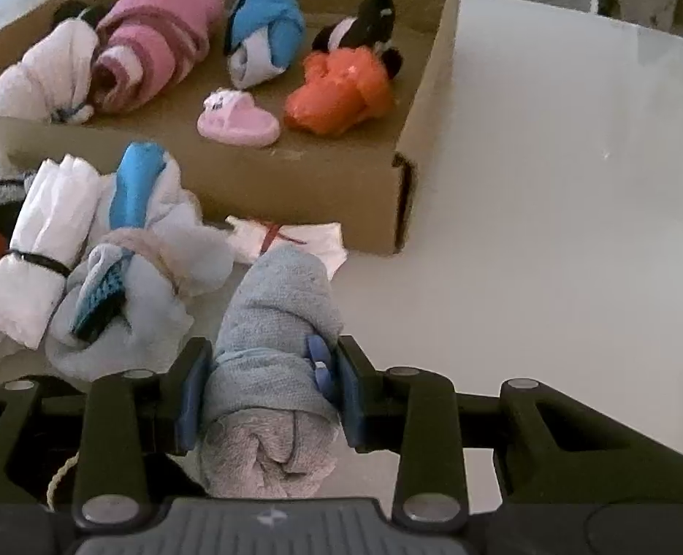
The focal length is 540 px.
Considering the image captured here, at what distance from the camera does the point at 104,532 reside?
0.170ft

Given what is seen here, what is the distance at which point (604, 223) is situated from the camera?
0.234 m

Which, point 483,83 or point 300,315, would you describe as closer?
point 300,315

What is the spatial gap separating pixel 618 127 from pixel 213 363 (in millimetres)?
282

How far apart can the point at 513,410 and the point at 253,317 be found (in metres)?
0.067

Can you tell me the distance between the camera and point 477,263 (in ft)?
0.722

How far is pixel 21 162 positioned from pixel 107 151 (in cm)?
7.0

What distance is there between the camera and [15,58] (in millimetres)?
335

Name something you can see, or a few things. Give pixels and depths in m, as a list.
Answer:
- cardboard box [311, 172]: 0.197 m
- grey sock roll [275, 355]: 0.121 m

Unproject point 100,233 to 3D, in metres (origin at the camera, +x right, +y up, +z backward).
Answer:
(-0.084, 0.014, -0.177)

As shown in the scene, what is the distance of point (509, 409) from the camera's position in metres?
0.088

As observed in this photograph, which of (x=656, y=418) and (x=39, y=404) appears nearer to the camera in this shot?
(x=39, y=404)

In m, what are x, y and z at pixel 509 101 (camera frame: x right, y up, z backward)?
(0.105, 0.104, -0.308)

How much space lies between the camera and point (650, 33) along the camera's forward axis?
1.306ft

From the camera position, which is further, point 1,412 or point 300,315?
point 300,315

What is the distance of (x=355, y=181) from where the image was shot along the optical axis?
0.195m

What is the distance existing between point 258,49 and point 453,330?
19.8 cm

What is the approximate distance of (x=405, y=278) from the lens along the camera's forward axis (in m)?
0.215
